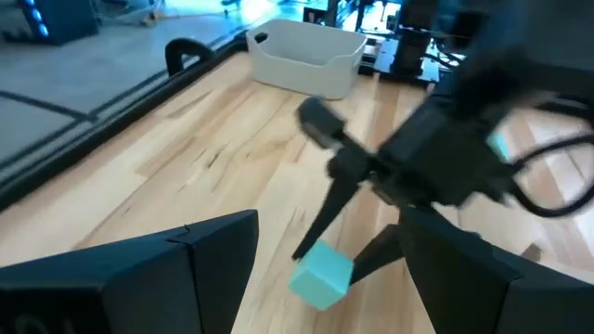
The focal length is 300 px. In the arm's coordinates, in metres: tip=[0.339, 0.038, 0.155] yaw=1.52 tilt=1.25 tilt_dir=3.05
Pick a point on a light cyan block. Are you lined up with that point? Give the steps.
Light cyan block: pixel (320, 279)
Going straight down, the gripper lands: below the picture
Error right in the picture ~ 0.013 m
Error up in the picture ~ 0.040 m
Picture right, in the arm's axes = (cos(yaw), sin(yaw)) = (cos(1.52), sin(1.52)) = (0.051, 0.999)
Picture up, in the arm's axes = (-sin(yaw), cos(yaw)) = (-0.999, 0.051)
Move = error right * picture right + error up * picture up = 0.013 * (0.051, 0.999) + 0.040 * (-0.999, 0.051) = (-0.039, 0.015) m
Target = tip + move = (0.339, 0.038) + (-0.039, 0.015) = (0.300, 0.053) m
Length of the move = sqrt((-0.039)**2 + 0.015**2) = 0.042 m
Lined up (within 0.02 m)? 0.042 >= 0.02, so no
